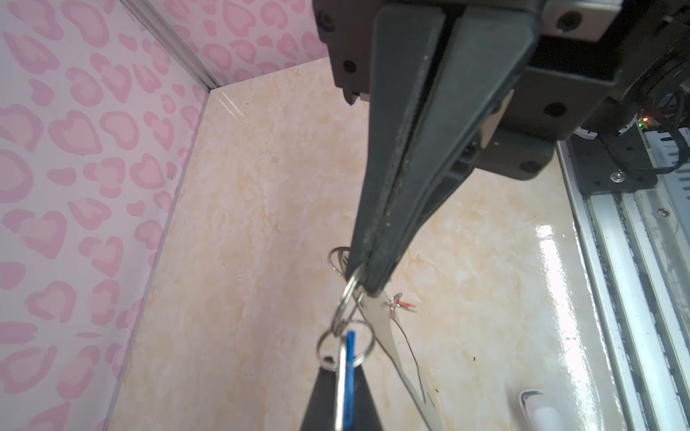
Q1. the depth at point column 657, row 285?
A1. 29.7 centimetres

